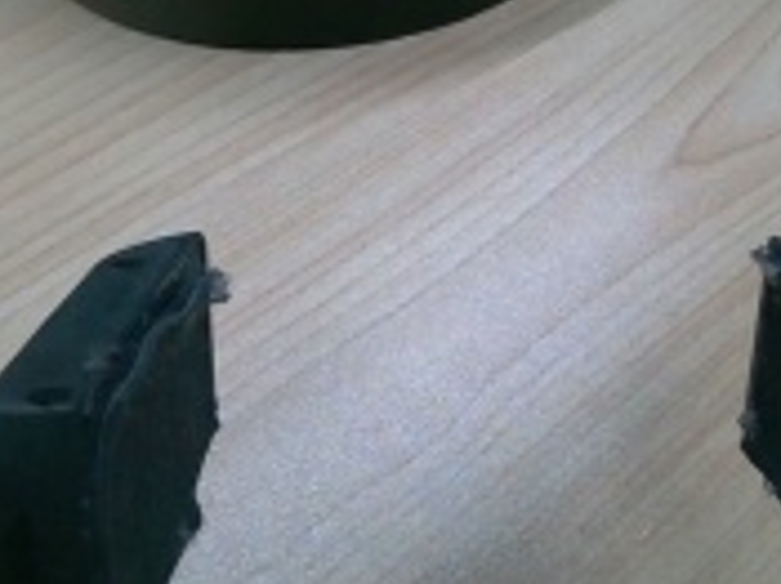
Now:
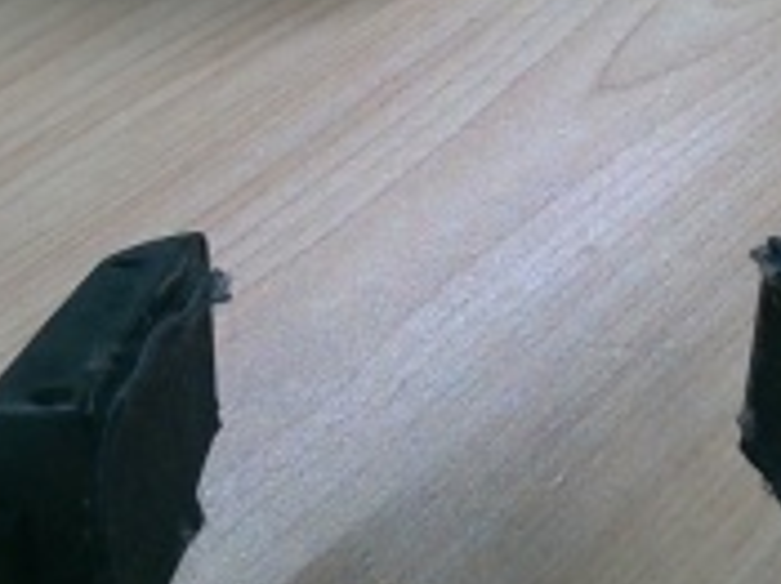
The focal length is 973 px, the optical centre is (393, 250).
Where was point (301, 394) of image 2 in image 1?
[400, 441]
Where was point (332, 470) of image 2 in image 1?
[431, 514]
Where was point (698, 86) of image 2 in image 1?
[770, 164]
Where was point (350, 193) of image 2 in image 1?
[443, 253]
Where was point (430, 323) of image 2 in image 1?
[522, 378]
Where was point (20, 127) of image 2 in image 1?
[130, 179]
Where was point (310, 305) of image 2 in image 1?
[407, 357]
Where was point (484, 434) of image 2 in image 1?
[575, 486]
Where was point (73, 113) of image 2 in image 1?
[180, 168]
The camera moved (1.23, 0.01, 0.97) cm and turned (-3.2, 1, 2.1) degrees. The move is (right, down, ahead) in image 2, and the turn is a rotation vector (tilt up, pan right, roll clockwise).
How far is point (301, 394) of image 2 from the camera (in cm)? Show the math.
In image 1: (400, 441)
Lens distortion: small
Without the rotation = (400, 441) rotated by (3.2, -1, -2.1) degrees = (389, 385)
Parallax in x = 389 − 301 = 88 px
Pixels from centre = 389 − 393 = -4 px
Depth = (focal length × move right − pixels from centre × move ahead) ÷ parallax = (973 × 1.23 − (-4) × 0.97) ÷ 88 = (1196.79 − (-3.88)) ÷ 88 = 1200.67 ÷ 88 = 13.6 cm
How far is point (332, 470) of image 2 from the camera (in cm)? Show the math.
In image 1: (431, 514)
Lens distortion: small
Without the rotation = (431, 514) rotated by (3.2, -1, -2.1) degrees = (422, 455)
Parallax in x = 422 − 332 = 90 px
Pixels from centre = 422 − 393 = 29 px
Depth = (focal length × move right − pixels from centre × move ahead) ÷ parallax = (973 × 1.23 − 29 × 0.97) ÷ 90 = (1196.79 − 28.13) ÷ 90 = 1168.66 ÷ 90 = 13.0 cm
